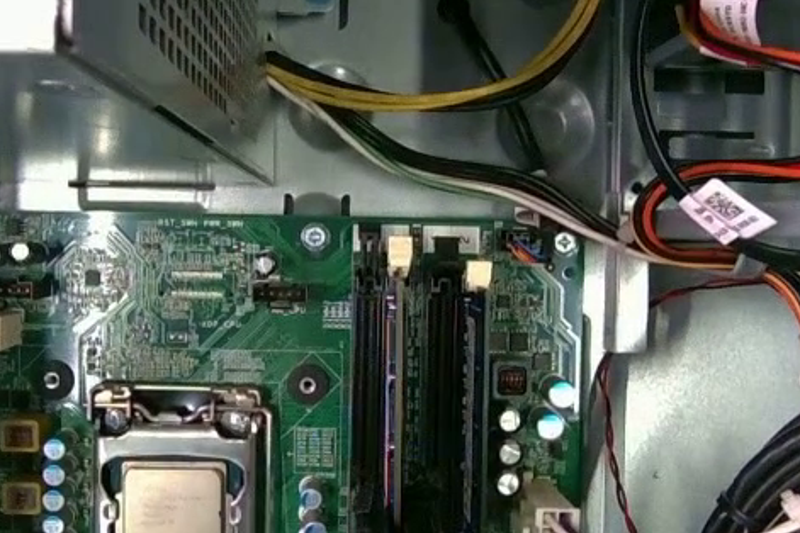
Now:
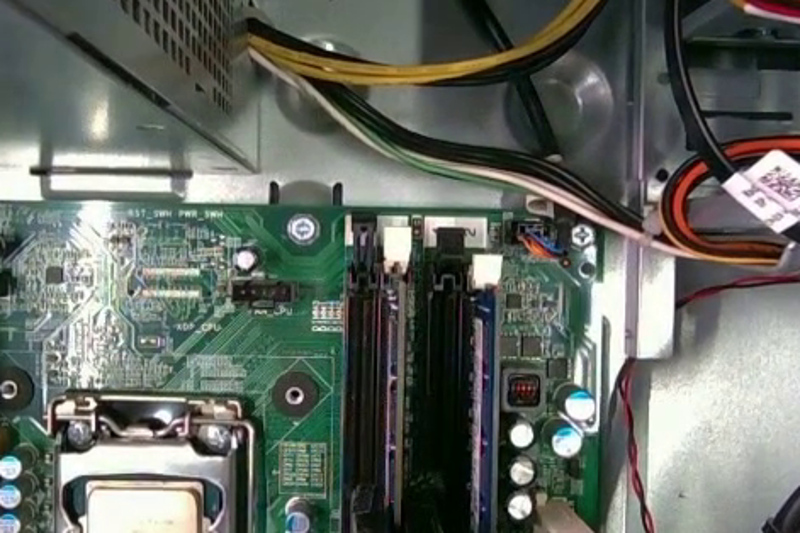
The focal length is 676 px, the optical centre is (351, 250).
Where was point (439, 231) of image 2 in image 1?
[436, 239]
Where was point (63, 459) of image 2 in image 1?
[101, 442]
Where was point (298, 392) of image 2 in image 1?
[310, 383]
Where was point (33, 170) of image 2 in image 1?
[71, 183]
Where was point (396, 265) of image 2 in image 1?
[399, 270]
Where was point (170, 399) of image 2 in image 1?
[196, 389]
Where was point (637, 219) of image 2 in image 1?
[613, 229]
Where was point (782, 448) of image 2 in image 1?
[745, 434]
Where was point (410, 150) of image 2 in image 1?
[411, 166]
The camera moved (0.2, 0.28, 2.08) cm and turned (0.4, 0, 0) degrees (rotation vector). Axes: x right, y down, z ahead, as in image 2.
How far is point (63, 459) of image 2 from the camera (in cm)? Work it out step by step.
In image 1: (101, 442)
Lens distortion: small
With the camera's turn undone = (101, 442) rotated by (-0.4, 0, 0) degrees = (100, 447)
Disparity in x = 100 - 63 = 37 px
Pixels from centre = 100 - 351 = -251 px
Depth = (focal length × move right - pixels from centre × move ahead) / disparity = (676 × 0.2 - (-251) × 2.08) / 37 = (135.2 - (-522.08)) / 37 = 657.28 / 37 = 17.8 cm
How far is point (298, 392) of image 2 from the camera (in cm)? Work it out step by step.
In image 1: (310, 383)
Lens distortion: small
With the camera's turn undone = (310, 383) rotated by (-0.4, 0, 0) degrees = (310, 388)
Disparity in x = 310 - 298 = 12 px
Pixels from centre = 310 - 351 = -41 px
Depth = (focal length × move right - pixels from centre × move ahead) / disparity = (676 × 0.2 - (-41) × 2.08) / 12 = (135.2 - (-85.28)) / 12 = 220.48 / 12 = 18.4 cm
